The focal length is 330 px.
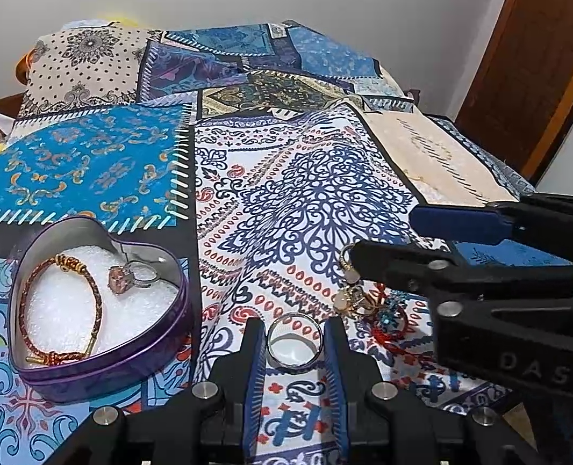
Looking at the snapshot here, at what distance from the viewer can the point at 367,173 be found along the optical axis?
0.228 m

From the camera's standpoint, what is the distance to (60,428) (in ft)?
0.357

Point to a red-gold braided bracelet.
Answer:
(93,297)

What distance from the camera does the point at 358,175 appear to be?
221 millimetres

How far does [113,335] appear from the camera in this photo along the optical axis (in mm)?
132

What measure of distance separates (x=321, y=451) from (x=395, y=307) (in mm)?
82

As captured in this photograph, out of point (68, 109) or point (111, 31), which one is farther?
point (111, 31)

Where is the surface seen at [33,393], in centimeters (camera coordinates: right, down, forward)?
(-13.0, 8.0, 11.6)

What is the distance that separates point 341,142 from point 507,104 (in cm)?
192.0

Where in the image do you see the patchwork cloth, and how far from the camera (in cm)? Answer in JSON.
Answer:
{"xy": [295, 201], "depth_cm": 20.3}

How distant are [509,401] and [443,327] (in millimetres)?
70

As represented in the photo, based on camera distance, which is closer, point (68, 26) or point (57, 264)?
point (57, 264)

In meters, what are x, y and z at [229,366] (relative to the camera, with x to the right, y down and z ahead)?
(-0.017, 0.039, 0.090)

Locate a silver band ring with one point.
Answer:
(295, 342)

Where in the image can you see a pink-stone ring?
(130, 274)

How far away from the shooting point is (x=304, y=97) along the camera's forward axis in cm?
45.6

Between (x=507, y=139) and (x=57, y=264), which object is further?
(x=507, y=139)

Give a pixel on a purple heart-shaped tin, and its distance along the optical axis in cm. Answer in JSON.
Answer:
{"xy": [101, 370], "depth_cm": 11.9}

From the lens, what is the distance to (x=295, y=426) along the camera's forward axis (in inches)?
3.88

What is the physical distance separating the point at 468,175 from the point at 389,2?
1561 millimetres

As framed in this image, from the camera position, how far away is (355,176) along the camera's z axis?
0.219 meters

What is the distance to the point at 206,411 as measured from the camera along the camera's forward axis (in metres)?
0.070

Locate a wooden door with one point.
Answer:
(553, 7)
